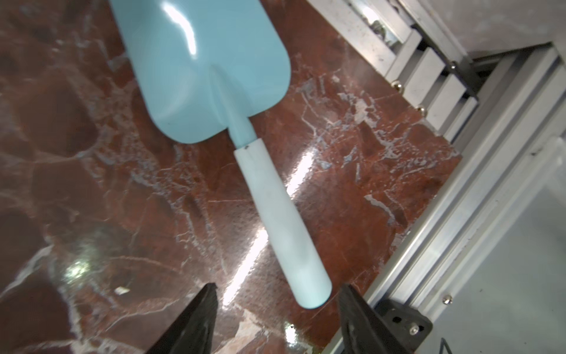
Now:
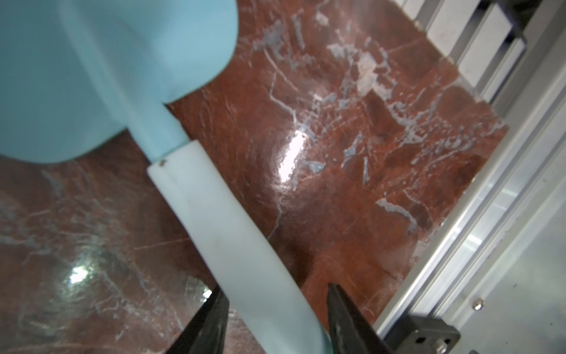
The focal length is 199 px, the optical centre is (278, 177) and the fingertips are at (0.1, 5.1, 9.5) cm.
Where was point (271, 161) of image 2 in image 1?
[297, 157]
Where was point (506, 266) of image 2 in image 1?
[470, 270]
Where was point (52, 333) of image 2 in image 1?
[147, 250]
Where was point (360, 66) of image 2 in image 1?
[357, 106]
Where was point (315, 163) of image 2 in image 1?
[325, 162]
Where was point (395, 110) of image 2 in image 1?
[378, 135]
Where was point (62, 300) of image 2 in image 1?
[160, 228]
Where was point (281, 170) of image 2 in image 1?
[302, 164]
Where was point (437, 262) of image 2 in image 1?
[410, 256]
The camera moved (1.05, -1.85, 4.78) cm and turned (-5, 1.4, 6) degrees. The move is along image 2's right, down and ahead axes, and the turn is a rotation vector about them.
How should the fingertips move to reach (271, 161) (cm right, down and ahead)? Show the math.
Same point in image 1: (297, 157)
Lens distortion: small
With the camera's turn undone = (297, 157) rotated by (5, -1.4, -6) degrees = (289, 138)
Disparity in y = 138 − 161 = -23 px
Pixels from centre = 138 − 177 = -39 px
Depth = (focal length × move down − pixels from centre × move ahead) ÷ disparity = (199 × (-1.85) − (-39) × 4.78) ÷ (-23) = (-368.15 − (-186.42)) ÷ (-23) = -181.73 ÷ (-23) = 7.9 cm
Right of the camera = (x − centre x) × depth ÷ focal length = (271 − 278) × 7.9 ÷ 199 = -0.3 cm
Down from the camera = (y − centre y) × depth ÷ focal length = (161 − 177) × 7.9 ÷ 199 = -0.6 cm
Offset = (right, down, depth) − fingertips = (-0.3, -0.6, 7.9) − (0.1, 5.1, 9.5) = (-0.4, -5.7, -1.6) cm
Between the fingers? no
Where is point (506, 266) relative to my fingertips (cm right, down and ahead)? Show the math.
Same point in image 1: (470, 270)
Lens distortion: small
With the camera's turn undone = (470, 270) rotated by (5, -1.4, -6) degrees = (462, 229)
Disparity in x = 462 − 506 = -44 px
Pixels from centre = 462 − 278 = 184 px
Depth = (focal length × move right − pixels from centre × move ahead) ÷ disparity = (199 × 1.05 − 184 × 4.78) ÷ (-44) = (208.95 − 879.52) ÷ (-44) = -670.57 ÷ (-44) = 15.2 cm
Right of the camera ≈ 17.6 cm
Down from the camera ≈ 6.4 cm
Offset = (right, down, depth) − fingertips = (17.6, 6.4, 15.2) − (0.1, 5.1, 9.5) = (17.5, 1.3, 5.7) cm
Between the fingers? no
